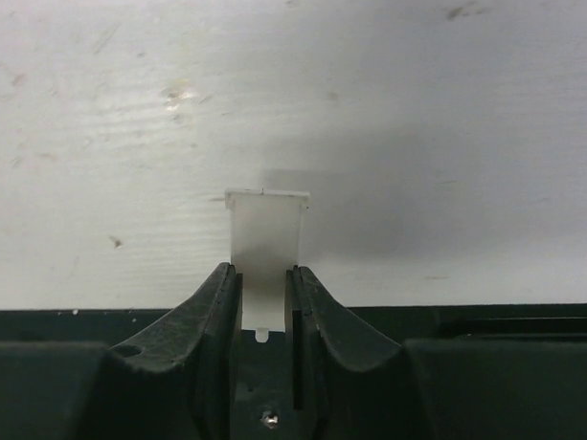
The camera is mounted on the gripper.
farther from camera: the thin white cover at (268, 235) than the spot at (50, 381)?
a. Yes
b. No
a

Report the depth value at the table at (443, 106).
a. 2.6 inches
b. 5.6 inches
b

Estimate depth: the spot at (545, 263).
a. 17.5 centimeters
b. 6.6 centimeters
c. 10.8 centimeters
a

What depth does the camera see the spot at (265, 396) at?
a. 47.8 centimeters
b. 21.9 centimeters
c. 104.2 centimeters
b

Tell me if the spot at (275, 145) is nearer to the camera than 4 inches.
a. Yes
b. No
b

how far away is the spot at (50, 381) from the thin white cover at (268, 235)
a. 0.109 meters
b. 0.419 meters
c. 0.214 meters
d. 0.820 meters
a

